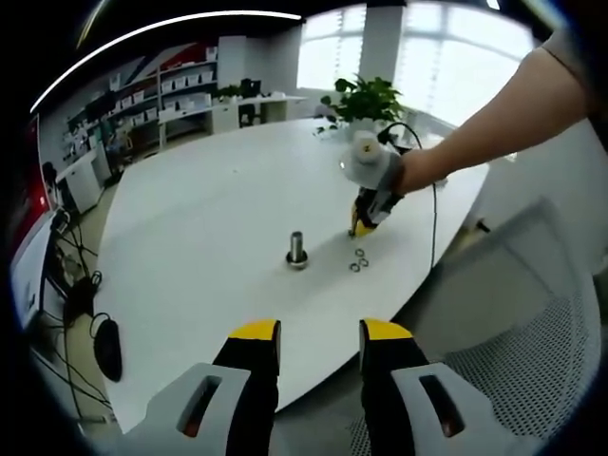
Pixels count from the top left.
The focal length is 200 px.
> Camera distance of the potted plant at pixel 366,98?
The potted plant at pixel 366,98 sits about 77.1 centimeters away.
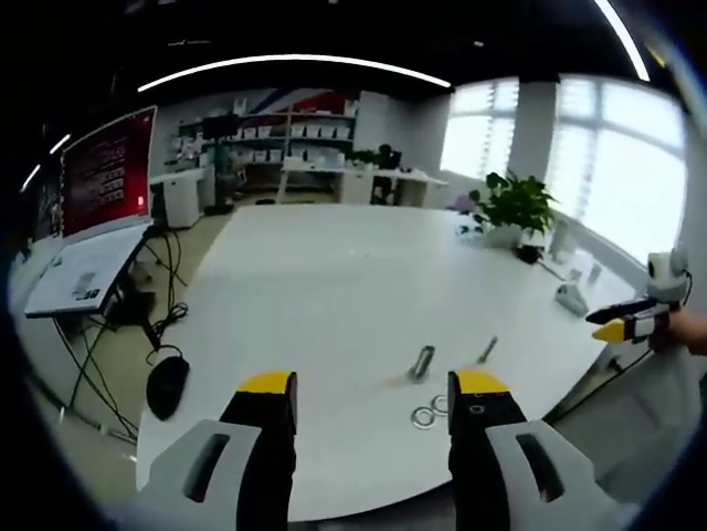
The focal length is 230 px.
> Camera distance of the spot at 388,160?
The spot at 388,160 sits about 374.7 centimeters away.
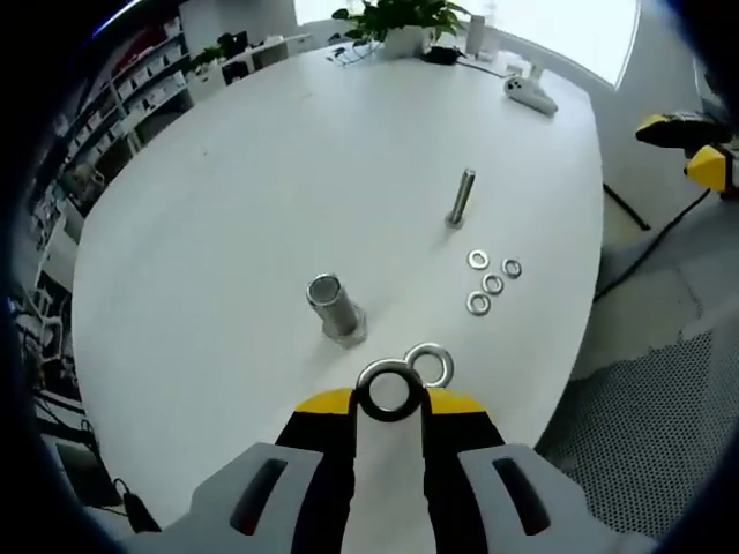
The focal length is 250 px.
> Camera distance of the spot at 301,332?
The spot at 301,332 sits about 17.3 centimeters away.
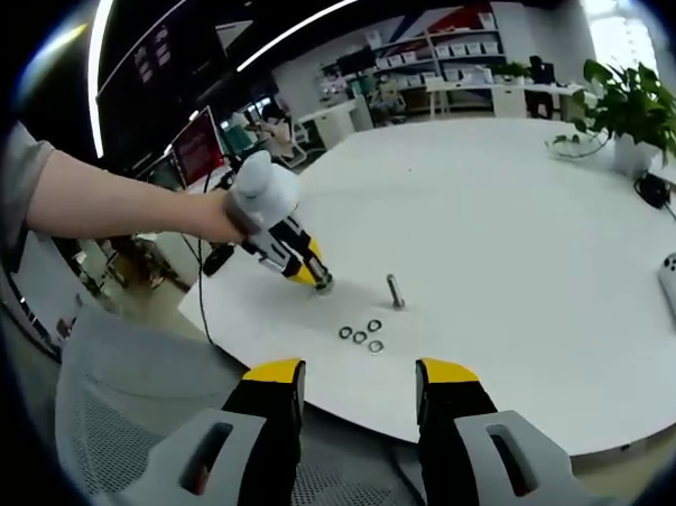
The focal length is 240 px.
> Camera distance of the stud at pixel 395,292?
The stud at pixel 395,292 sits about 28.6 centimeters away.
